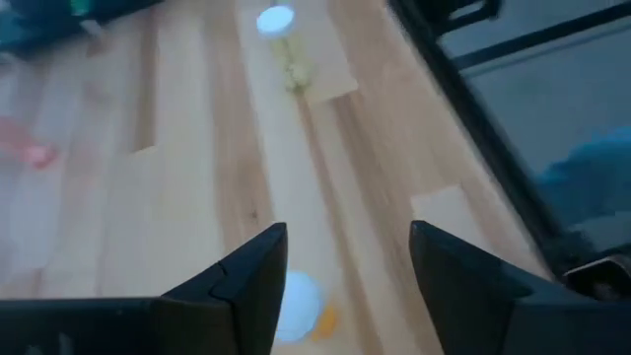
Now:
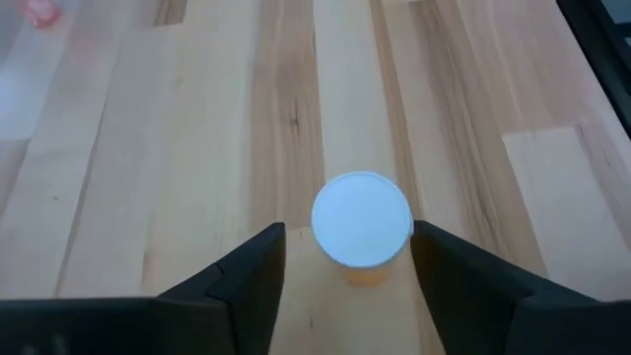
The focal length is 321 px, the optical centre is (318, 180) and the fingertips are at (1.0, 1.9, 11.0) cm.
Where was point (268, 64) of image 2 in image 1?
[226, 167]
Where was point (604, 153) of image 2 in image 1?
[483, 202]
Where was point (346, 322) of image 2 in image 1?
out of view
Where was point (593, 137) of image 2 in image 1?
[472, 190]
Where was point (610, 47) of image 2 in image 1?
[476, 118]
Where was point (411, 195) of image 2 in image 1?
[346, 255]
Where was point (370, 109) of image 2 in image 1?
[309, 195]
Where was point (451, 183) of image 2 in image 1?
[375, 242]
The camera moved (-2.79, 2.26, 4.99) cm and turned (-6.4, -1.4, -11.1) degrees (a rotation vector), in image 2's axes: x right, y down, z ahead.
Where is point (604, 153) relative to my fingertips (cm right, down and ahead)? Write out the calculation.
Match in image 1: (483, 202)
Lens distortion: small
With the camera's turn undone = (483, 202) rotated by (6.4, 1.4, 11.1) degrees = (488, 199)
Shift in x = 488 - 604 = -116 px
Pixels from centre = 488 - 318 = 170 px
Depth = (focal length * move right - pixels from centre * move ahead) / shift = (321 * (-2.79) - 170 * 4.99) / (-116) = (-895.59 - 848.3) / (-116) = -1743.89 / (-116) = 15.0 cm
Right of the camera ~ 13.6 cm
Down from the camera ~ -1.3 cm
Offset = (right, down, depth) - fingertips = (13.6, -1.3, 15.0) - (1.0, 1.9, 11.0) = (12.6, -3.2, 4.0) cm
Would closing now pinch that exact spot? no
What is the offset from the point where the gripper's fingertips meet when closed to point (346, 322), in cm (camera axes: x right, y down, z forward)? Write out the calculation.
Match in image 1: out of view, so can't triangulate
Depth by eye ~ 13.0 cm
Right of the camera = (x - centre x) * depth / focal length = (346 - 318) * 13.0 / 321 = 1.1 cm
Down from the camera = (y - centre y) * depth / focal length = (322 - 180) * 13.0 / 321 = 5.8 cm
Offset = (right, down, depth) - fingertips = (1.1, 5.8, 13.0) - (1.0, 1.9, 11.0) = (0.1, 3.9, 2.0) cm
Would closing now pinch that exact spot? no
